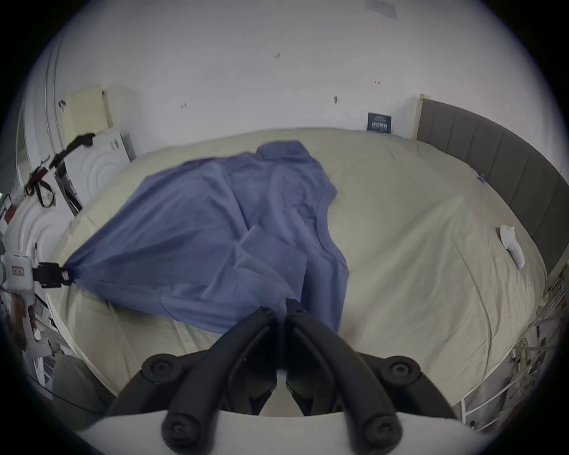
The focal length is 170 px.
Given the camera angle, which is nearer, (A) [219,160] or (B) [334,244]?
(B) [334,244]

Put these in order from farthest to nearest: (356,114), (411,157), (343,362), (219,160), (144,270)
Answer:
(356,114) → (411,157) → (219,160) → (144,270) → (343,362)

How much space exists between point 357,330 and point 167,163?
0.86m

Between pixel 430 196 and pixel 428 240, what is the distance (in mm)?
170

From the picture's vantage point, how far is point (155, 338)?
134 millimetres

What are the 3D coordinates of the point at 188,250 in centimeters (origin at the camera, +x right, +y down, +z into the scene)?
(-14.1, 3.2, 22.0)

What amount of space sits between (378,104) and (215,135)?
108.0 centimetres

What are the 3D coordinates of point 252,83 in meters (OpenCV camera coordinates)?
(-0.187, -0.843, 0.737)

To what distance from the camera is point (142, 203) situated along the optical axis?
13.11 inches

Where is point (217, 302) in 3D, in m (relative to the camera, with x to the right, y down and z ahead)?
(-0.073, 0.081, 0.163)

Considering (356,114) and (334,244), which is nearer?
(334,244)

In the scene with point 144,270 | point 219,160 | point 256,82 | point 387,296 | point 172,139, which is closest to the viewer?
point 387,296

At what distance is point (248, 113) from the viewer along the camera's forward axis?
34.01 inches

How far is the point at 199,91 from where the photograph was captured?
2.419 ft

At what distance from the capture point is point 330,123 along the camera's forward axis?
89.5 centimetres

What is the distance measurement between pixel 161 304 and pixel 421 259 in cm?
36.2

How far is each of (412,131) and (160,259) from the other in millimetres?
1452

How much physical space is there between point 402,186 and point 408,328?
12.84 inches

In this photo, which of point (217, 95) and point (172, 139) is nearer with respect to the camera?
point (217, 95)

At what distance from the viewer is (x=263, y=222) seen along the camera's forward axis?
0.836ft

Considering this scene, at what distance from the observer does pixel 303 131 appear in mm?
774

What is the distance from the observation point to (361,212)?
27.5 cm

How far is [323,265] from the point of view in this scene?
0.19 m
